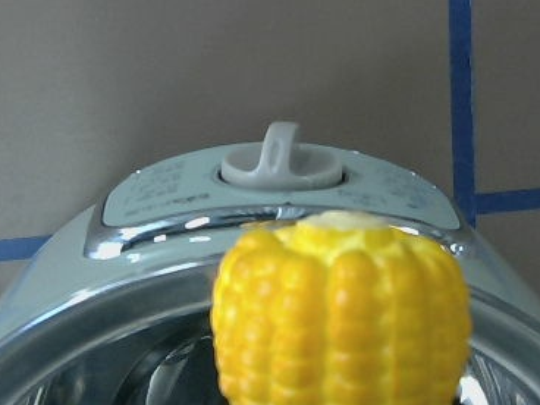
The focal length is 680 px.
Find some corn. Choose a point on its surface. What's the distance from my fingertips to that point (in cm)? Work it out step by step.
Where the fingertips would meet: at (327, 395), depth ≈ 16.0 cm
Corn: at (341, 319), depth ≈ 11.1 cm
Ahead = object depth − fingertip depth = 11.1 − 16.0 = -4.9 cm
Right of the fingertips ≈ -0.1 cm
Down from the fingertips ≈ -3.0 cm
Straight-line distance = √(ahead² + right² + down²) = √((-4.9)² + (-0.1)² + (-3.0)²) = 5.7 cm
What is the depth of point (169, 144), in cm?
29.7
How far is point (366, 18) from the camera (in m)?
0.292
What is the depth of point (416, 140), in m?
0.303
